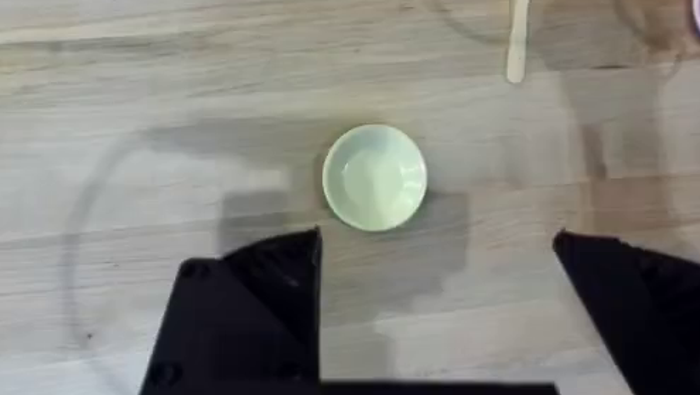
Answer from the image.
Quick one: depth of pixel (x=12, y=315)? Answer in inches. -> Maybe 14.0 inches.
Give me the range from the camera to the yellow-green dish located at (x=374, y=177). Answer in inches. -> Around 15.6 inches.
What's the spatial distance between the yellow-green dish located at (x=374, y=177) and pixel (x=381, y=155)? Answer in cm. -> Approximately 1.8 centimeters.
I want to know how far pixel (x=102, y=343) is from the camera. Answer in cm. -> The depth is 36.8 centimeters.
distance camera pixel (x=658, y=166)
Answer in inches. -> Pixel (x=658, y=166) sits about 17.4 inches away.
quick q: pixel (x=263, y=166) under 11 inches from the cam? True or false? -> false
